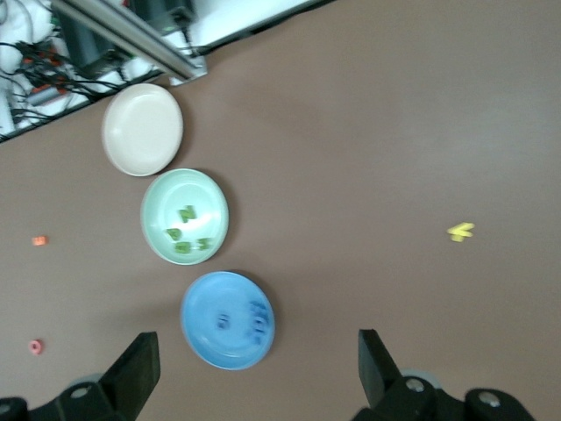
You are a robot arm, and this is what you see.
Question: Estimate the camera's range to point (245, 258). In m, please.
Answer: It's 0.687 m away.

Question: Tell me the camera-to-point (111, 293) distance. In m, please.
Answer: About 0.788 m.

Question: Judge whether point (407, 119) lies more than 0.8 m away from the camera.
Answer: no

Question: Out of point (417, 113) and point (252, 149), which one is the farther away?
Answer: Point (252, 149), I'd say.

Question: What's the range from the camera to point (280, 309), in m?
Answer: Roughly 0.669 m.

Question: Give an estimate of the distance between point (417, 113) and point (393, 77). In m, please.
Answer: ~0.078 m

